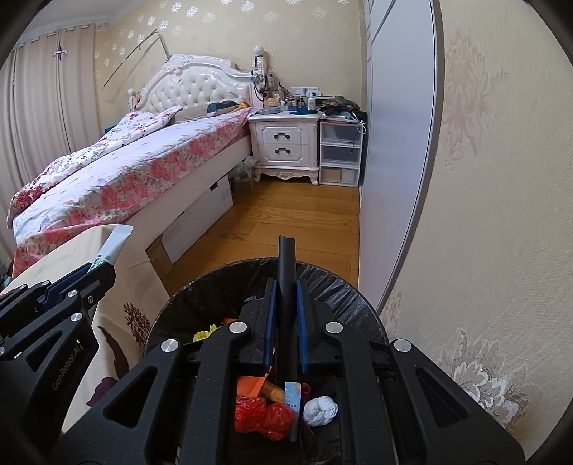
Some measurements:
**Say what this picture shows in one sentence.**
The picture shows a black gripper held over a dark bin of assorted items in a bedroom.

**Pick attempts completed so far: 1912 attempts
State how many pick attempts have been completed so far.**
1912 attempts have been completed so far.

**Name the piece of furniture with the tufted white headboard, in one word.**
Bed

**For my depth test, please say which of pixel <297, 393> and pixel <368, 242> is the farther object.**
It's pixel <368, 242>.

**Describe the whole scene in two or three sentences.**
A black gripper reaches over a dark, round container holding several colourful items, including something red and a white crumpled wad. Behind it is a bedroom with a wooden floor, a bed with a pink and white floral cover and a tufted white headboard. A white nightstand with clutter on top stands beside the bed, next to a small set of clear plastic drawers.

